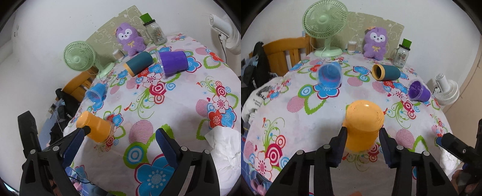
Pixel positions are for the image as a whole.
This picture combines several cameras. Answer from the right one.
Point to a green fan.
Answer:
(325, 27)

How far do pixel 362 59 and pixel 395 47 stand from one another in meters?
0.281

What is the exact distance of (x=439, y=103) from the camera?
59.9cm

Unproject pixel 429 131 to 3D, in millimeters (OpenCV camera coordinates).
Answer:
(206, 81, 220)

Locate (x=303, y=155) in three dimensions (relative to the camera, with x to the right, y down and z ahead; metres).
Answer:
(-0.051, 0.044, 0.060)

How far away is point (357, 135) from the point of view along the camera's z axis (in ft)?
0.373

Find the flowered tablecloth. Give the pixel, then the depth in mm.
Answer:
(301, 120), 173 mm

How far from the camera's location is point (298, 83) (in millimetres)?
247

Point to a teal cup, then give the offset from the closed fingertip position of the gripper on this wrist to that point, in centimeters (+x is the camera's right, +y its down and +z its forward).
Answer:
[385, 72], offset (8.3, -14.8, 17.3)

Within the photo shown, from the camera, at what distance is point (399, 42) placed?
492 mm

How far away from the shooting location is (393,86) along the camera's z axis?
33.5 centimetres

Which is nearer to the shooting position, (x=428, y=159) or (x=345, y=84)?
(x=428, y=159)

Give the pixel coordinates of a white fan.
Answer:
(446,90)

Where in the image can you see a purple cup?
[418,92]

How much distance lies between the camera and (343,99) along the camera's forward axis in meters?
0.239

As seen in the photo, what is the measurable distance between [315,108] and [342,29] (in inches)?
21.17

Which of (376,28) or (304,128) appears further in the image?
(376,28)

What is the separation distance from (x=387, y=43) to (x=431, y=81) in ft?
1.910

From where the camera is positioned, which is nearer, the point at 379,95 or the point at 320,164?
the point at 320,164

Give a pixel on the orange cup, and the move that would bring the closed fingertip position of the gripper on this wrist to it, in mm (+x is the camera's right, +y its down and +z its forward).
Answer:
(363, 122), offset (2, -14, -19)

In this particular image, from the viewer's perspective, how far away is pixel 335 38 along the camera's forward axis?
18.65 inches

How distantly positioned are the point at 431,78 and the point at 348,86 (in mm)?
842

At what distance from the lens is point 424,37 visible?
1.393 feet
